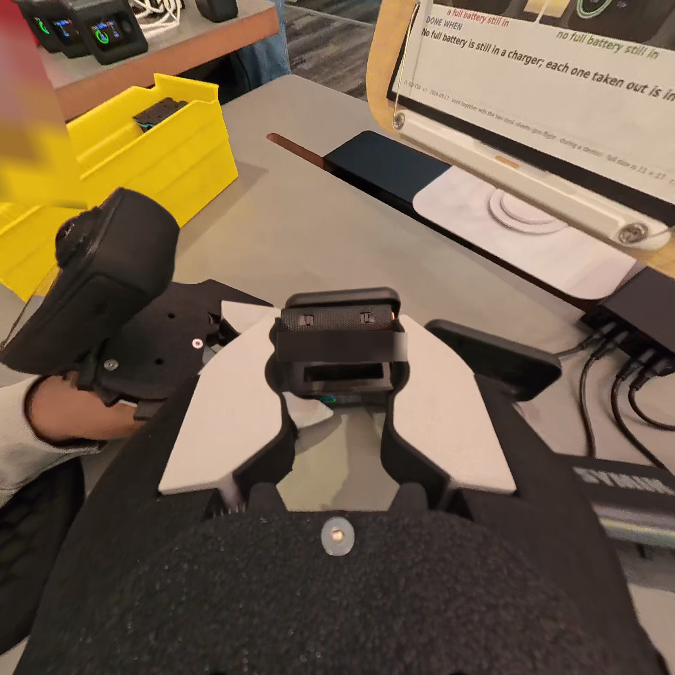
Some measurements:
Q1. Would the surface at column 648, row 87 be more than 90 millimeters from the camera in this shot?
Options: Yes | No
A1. Yes

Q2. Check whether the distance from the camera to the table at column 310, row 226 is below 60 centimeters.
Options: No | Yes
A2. Yes

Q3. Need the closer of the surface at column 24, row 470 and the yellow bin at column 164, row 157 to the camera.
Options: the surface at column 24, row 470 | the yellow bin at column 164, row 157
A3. the surface at column 24, row 470

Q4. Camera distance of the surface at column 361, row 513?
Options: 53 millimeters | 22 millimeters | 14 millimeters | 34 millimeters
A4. 53 millimeters

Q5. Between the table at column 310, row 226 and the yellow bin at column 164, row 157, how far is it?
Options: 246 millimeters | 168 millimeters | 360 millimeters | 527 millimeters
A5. 168 millimeters

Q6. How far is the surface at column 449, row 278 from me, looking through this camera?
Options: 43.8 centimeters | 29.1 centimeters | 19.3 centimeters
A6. 29.1 centimeters

